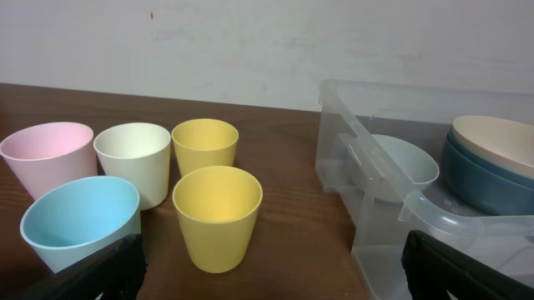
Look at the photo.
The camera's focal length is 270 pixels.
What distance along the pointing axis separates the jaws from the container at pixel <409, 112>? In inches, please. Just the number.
12.4
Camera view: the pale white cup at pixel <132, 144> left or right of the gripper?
left
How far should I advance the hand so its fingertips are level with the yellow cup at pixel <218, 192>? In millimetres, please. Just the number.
155
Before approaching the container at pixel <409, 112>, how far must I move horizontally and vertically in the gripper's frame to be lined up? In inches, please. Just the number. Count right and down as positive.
8.2, 2.1
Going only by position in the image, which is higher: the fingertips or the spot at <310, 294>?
the fingertips
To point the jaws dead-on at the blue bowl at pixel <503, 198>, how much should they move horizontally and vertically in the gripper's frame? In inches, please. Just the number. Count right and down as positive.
11.5, 5.1
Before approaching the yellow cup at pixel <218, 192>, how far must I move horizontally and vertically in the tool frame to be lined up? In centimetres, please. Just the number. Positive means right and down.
-5.1, 8.6
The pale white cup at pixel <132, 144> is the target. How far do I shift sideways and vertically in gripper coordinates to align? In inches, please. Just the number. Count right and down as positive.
-6.5, 2.5
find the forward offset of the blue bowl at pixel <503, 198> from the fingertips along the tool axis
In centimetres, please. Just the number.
20.4
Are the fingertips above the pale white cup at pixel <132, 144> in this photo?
no
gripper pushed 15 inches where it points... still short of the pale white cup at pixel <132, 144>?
no
